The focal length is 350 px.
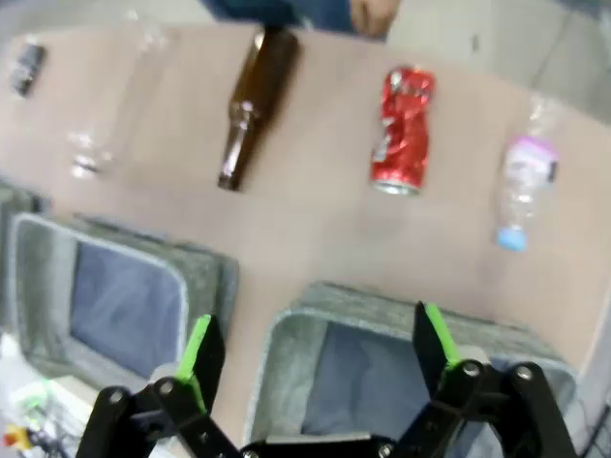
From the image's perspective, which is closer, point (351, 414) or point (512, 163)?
point (512, 163)

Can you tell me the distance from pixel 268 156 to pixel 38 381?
29.92 inches

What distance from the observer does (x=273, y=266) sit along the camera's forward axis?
39.1 centimetres

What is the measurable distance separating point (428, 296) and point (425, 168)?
13.7cm

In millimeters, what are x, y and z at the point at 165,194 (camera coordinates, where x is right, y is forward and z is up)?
(-177, 423, 45)

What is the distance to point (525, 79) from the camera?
103.8cm

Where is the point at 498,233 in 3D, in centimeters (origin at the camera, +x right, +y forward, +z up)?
(20.8, 34.5, -0.4)

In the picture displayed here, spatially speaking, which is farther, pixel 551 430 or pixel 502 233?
pixel 502 233

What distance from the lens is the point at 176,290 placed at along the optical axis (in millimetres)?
410

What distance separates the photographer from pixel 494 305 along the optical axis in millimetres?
342

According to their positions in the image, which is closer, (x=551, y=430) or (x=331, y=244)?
(x=551, y=430)

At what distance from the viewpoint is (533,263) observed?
336 millimetres

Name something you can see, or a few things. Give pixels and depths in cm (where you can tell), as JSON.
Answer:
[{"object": "small clear bottle", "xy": [522, 180]}, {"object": "red can", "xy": [402, 128], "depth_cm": 32.8}, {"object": "brown bottle", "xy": [252, 104], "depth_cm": 35.9}]

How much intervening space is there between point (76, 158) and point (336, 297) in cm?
44.3

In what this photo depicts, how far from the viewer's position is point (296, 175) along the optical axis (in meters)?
0.392

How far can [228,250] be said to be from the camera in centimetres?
40.2

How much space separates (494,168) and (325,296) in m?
0.232

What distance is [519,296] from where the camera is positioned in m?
0.337
